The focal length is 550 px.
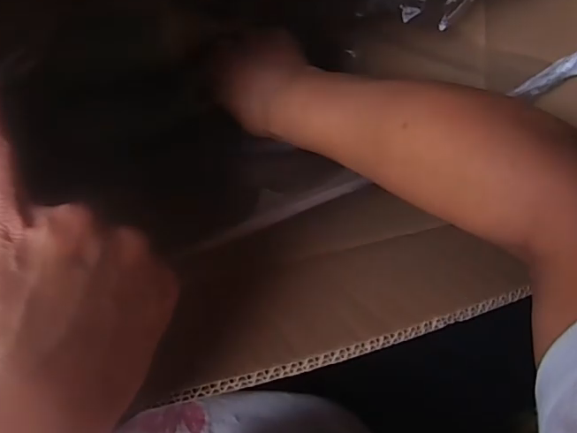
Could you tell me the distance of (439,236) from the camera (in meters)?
0.358

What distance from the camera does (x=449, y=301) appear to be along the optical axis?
0.870 feet

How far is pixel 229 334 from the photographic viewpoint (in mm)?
232

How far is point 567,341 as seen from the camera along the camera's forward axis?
0.574 feet

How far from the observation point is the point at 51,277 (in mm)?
147

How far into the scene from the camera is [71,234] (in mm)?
159

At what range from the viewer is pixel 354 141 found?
288 millimetres

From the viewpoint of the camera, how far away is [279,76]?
37.0 cm
